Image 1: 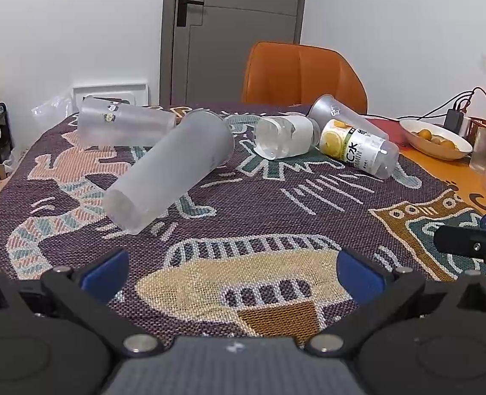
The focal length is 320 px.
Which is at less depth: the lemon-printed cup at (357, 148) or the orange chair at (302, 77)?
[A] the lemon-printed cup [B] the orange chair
A
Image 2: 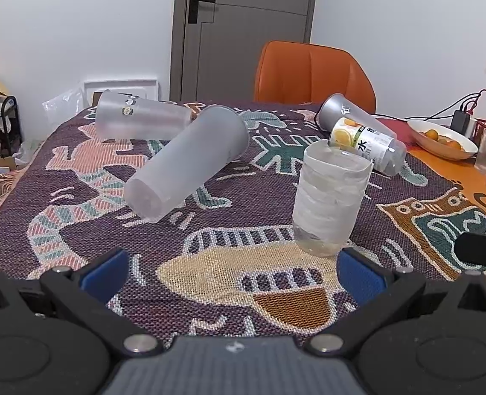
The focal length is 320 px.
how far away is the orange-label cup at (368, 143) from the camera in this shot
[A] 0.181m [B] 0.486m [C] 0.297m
B
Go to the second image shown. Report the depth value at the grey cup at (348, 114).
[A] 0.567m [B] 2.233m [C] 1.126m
A
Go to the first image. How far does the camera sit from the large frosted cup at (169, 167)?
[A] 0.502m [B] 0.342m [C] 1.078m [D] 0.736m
B
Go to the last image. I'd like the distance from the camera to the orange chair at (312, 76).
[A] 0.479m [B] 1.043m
B
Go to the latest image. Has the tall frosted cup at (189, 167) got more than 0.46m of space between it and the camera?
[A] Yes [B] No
B
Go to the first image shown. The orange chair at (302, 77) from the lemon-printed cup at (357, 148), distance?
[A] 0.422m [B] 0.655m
B
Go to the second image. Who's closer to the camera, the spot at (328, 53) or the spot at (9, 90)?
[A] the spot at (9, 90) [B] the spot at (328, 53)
B
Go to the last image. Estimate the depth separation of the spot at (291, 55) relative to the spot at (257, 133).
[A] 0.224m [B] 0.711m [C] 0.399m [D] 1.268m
C
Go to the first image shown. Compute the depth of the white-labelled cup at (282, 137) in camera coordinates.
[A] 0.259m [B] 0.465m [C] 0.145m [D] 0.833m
B
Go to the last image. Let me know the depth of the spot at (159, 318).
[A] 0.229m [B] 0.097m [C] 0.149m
A
